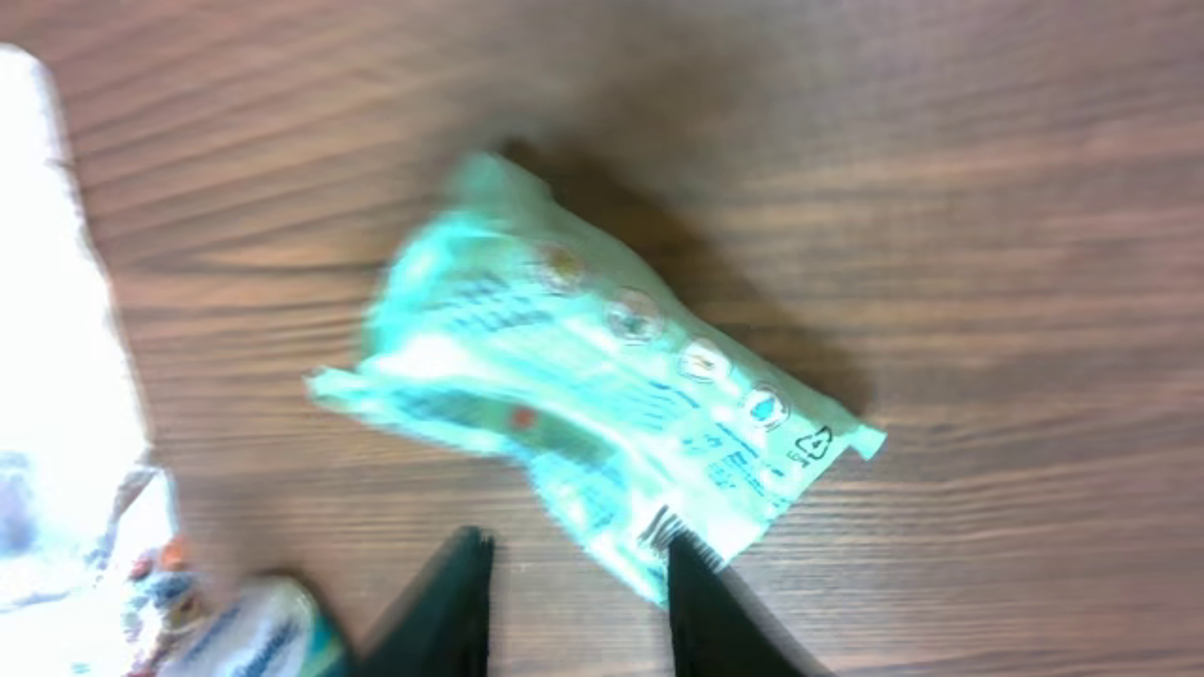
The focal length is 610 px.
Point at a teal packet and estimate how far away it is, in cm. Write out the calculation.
Location: (584, 405)
Endpoints: (392, 264), (765, 531)
Size in the image = √((765 - 392)² + (531 - 264)²) = 459 px
True size ≈ 11.1 cm
Depth = focal length × true size / size in the image = 610 × 11.1 / 459 = 14.8 cm
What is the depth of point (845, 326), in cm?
15.8
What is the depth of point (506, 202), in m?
0.13
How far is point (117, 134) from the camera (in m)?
0.15
